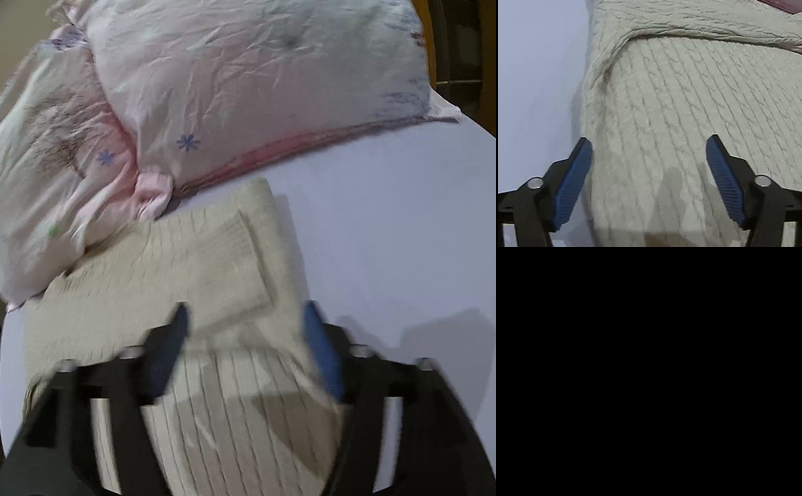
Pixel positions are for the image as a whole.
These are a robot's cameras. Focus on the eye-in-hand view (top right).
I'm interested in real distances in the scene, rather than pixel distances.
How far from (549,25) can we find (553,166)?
0.165 meters

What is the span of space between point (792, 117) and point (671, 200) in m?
0.165

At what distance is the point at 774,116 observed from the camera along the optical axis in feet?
0.625

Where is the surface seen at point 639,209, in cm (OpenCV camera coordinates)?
(-0.6, 5.1, 12.0)

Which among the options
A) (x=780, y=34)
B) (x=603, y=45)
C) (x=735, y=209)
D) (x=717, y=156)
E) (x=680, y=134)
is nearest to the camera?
(x=735, y=209)

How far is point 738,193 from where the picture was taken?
0.250 feet

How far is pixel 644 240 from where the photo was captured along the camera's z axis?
0.111 metres

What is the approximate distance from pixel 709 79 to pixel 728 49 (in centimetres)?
6.9

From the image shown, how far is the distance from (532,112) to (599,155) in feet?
0.196

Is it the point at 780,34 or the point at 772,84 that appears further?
the point at 780,34

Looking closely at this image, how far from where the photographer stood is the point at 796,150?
173 millimetres

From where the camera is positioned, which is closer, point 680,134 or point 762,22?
point 680,134

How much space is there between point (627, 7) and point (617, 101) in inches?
5.10

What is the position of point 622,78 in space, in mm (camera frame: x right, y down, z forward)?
(-22, -36, 168)

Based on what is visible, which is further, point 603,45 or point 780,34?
point 780,34

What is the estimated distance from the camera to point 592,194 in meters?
0.117

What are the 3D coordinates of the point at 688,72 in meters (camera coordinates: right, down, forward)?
(0.036, -0.047, 0.192)

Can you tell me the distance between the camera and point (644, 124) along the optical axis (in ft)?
0.494

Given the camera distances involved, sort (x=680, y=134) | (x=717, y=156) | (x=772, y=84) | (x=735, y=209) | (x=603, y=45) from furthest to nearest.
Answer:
(x=772, y=84)
(x=603, y=45)
(x=680, y=134)
(x=717, y=156)
(x=735, y=209)

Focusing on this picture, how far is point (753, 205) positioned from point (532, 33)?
22.2 centimetres

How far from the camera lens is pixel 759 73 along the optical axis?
0.727ft

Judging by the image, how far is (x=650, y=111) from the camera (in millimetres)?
158

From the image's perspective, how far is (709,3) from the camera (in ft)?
0.946
